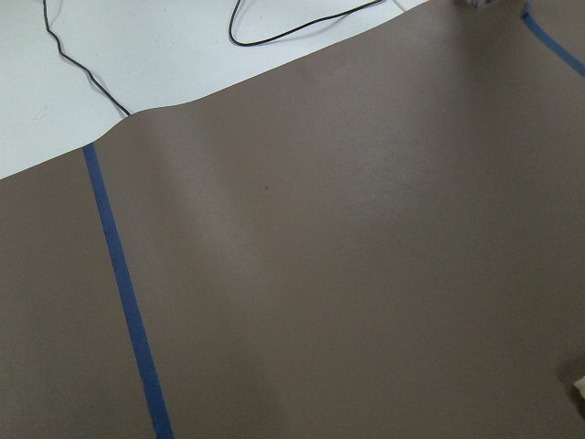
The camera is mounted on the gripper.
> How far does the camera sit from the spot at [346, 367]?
25.6 centimeters
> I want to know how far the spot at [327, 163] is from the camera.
33.1 centimeters
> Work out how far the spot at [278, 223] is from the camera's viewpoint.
30.9 centimeters
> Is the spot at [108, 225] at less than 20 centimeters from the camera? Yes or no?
No
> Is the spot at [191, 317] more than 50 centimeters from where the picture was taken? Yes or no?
No
